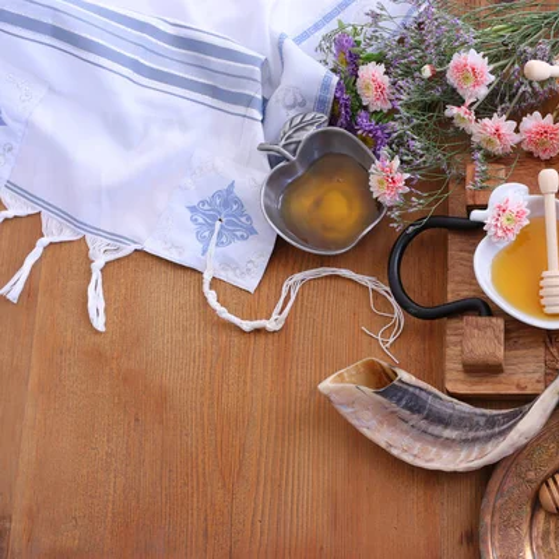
Query: width of the silver metal bowl near (299,167)? Reply in plain English.
Result: Around 8.9 cm across.
Query: Estimate the camera's range to the white ceramic bowl near (496,248). Reply in plain English.
Result: Its depth is about 87.5 cm.
Query: Please tell me the depth of the tassel near (292,294) as seen from the camera. Reply in plain English.
Result: It's roughly 93.3 cm from the lens.
